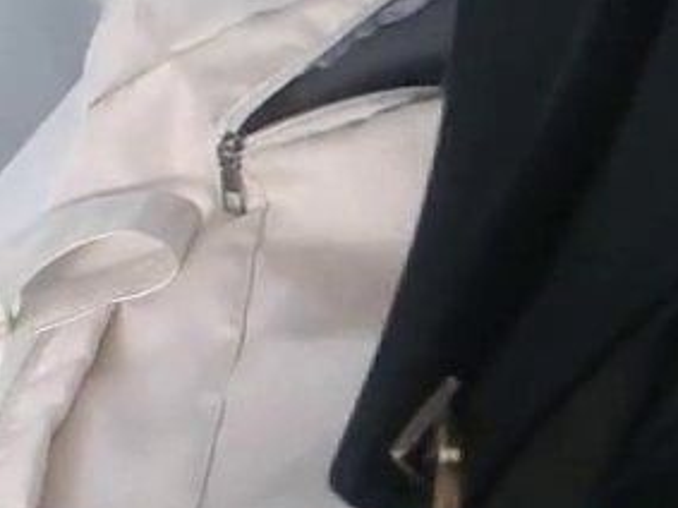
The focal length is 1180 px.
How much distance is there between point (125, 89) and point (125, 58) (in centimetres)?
1.5

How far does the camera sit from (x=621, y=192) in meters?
0.118

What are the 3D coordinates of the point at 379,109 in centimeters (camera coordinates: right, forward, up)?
(1.4, 42.1, 5.1)

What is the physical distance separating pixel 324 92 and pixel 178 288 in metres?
0.099

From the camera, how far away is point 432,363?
12.5cm

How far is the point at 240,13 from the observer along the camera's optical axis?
413 millimetres

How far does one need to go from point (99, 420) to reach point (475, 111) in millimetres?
342

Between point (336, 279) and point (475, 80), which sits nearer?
point (475, 80)

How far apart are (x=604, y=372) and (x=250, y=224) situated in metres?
0.352

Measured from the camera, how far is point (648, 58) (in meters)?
0.118

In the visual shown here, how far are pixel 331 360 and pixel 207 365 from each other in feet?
0.175

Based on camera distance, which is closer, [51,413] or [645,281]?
[645,281]

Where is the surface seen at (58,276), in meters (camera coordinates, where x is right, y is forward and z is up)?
(-0.116, 0.482, -0.009)

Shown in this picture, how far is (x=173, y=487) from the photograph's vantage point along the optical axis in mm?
400

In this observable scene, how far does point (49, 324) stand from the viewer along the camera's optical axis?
473mm

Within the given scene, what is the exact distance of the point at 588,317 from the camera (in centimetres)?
12.0

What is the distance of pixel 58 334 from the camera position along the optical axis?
0.469m

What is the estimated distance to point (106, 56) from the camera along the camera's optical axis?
0.441 meters

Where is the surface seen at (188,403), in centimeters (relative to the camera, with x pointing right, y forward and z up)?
(-5.5, 42.5, -5.5)

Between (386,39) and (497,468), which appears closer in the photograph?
(497,468)
